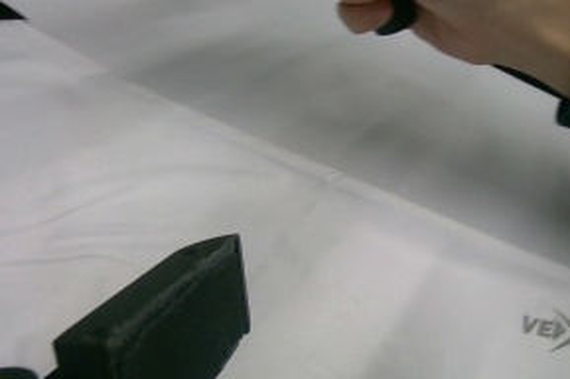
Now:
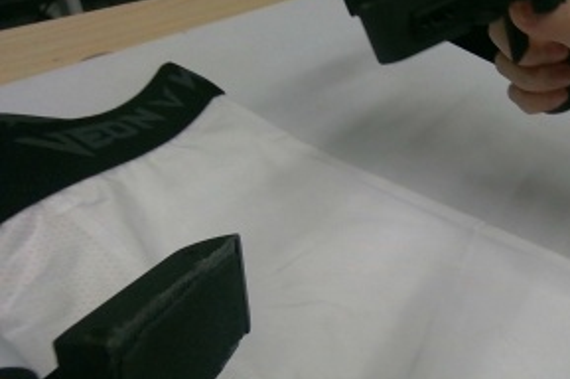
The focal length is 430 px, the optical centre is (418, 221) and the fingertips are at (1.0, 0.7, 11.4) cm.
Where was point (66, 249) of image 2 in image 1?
out of view
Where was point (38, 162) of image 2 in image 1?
out of view
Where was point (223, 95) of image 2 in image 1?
[21, 21]
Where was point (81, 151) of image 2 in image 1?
out of view
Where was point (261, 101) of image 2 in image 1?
[63, 26]
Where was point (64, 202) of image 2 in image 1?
out of view
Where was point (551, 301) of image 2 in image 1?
[408, 257]
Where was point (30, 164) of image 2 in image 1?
out of view
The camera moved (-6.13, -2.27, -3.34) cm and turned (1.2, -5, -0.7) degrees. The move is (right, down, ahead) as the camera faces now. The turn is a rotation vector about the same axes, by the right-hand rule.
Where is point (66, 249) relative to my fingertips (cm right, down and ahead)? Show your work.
Same point in image 1: out of view, so can't triangulate
Estimated depth: about 17.0 cm
Right of the camera: about -14.1 cm
Down from the camera: about 1.1 cm
Offset = (right, down, depth) - fingertips = (-14.1, 1.1, 17.0) - (1.0, 0.7, 11.4) = (-15.1, 0.4, 5.6) cm
Between the fingers? no
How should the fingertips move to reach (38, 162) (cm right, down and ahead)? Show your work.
Same point in image 1: out of view, so can't triangulate
Estimated depth: about 17.6 cm
Right of the camera = (x - centre x) * depth / focal length = (38 - 418) * 17.6 / 430 = -15.6 cm
Down from the camera = (y - centre y) * depth / focal length = (162 - 221) * 17.6 / 430 = -2.4 cm
Offset = (right, down, depth) - fingertips = (-15.6, -2.4, 17.6) - (1.0, 0.7, 11.4) = (-16.6, -3.1, 6.2) cm
Between the fingers? no
